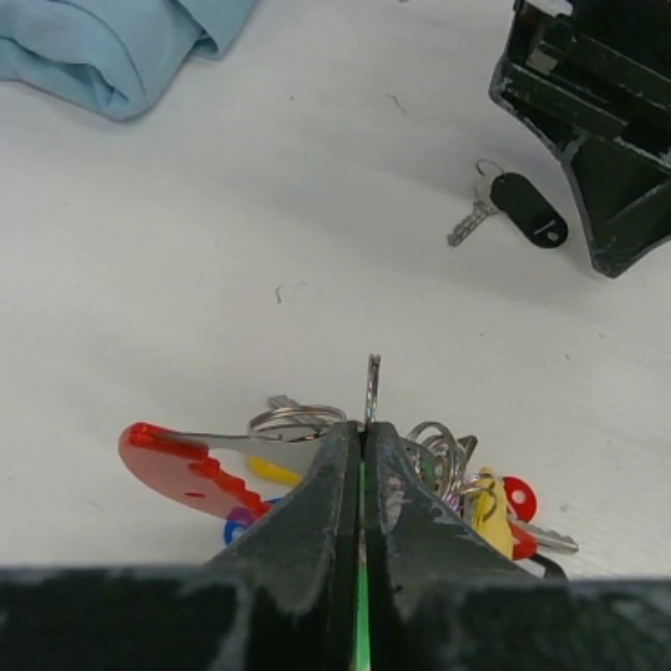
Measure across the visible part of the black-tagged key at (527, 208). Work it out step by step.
True size ≈ 4.7 cm
Edges: (497, 177), (561, 244)
Apparent size = sqrt((561 - 497)^2 + (244 - 177)^2) = 93 px
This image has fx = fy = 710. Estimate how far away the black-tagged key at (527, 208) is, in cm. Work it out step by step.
Depth = focal length * true size / apparent size = 710 * 4.7 / 93 = 35.9 cm
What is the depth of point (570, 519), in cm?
28.9
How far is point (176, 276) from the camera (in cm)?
33.6
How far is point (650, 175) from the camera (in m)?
0.273
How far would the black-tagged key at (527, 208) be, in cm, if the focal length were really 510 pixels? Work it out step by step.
Depth = focal length * true size / apparent size = 510 * 4.7 / 93 = 25.8 cm
